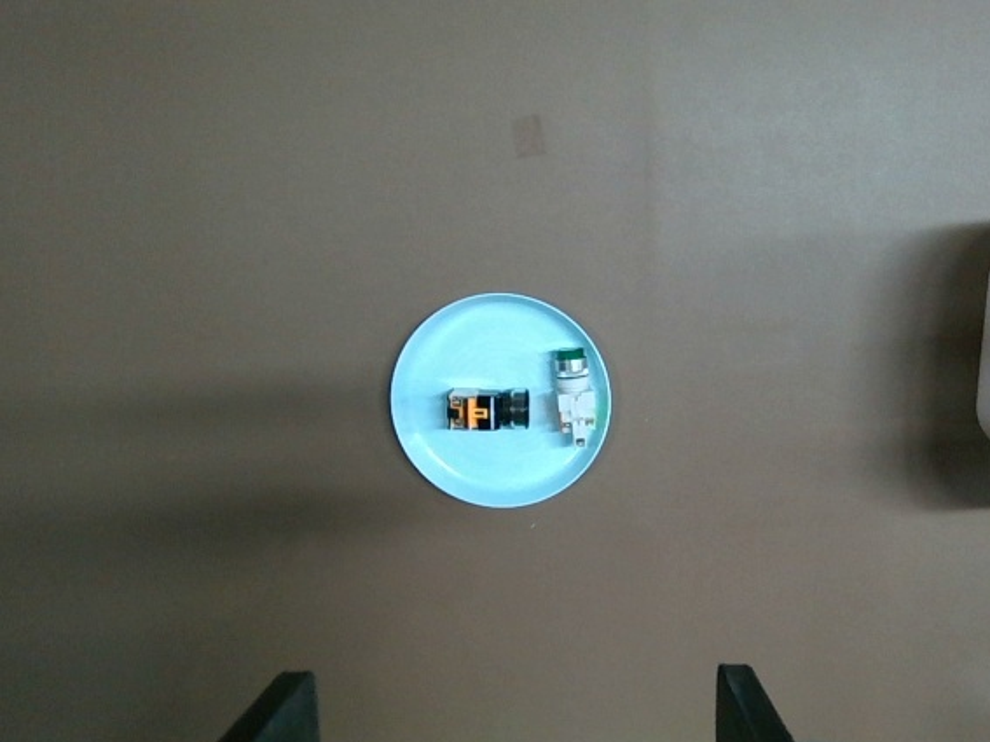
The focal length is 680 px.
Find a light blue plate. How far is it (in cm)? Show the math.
Location: (491, 341)
Edges: (391, 400), (610, 400)
Span in pixels = 610 − 391 = 219 px
Actual span ≈ 18.5 cm
Distance = focal length × actual span ÷ span in pixels = 680 × 18.5 ÷ 219 = 57.4 cm
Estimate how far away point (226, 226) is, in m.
0.547
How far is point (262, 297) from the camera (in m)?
0.562
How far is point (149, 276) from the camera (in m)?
0.555
